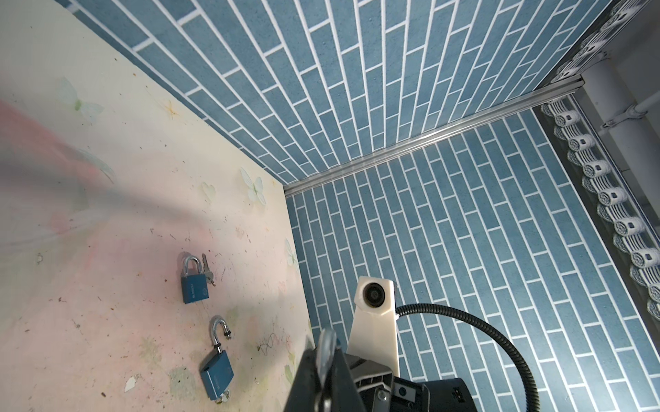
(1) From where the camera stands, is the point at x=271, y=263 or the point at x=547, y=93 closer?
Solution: point at x=271, y=263
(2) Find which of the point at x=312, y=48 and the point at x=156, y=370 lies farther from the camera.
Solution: point at x=312, y=48
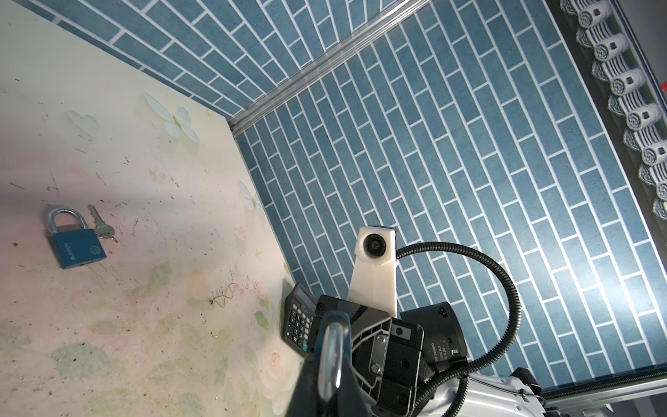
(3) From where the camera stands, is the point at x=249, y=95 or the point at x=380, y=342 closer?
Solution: point at x=380, y=342
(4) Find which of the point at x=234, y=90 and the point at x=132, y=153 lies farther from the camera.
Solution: point at x=234, y=90
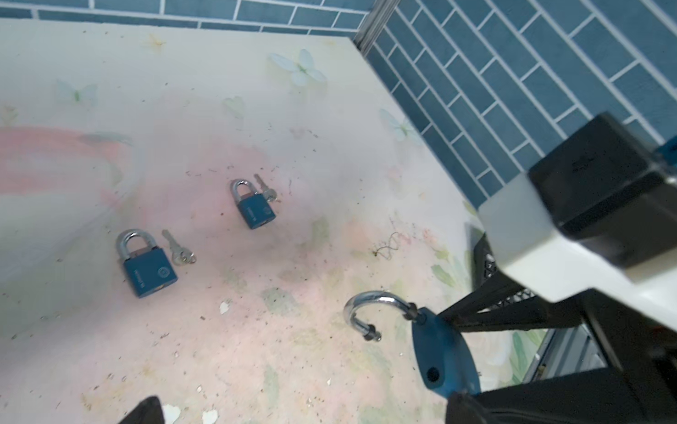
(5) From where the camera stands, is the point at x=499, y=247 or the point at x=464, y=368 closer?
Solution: point at x=499, y=247
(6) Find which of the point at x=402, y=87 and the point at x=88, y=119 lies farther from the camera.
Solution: point at x=402, y=87
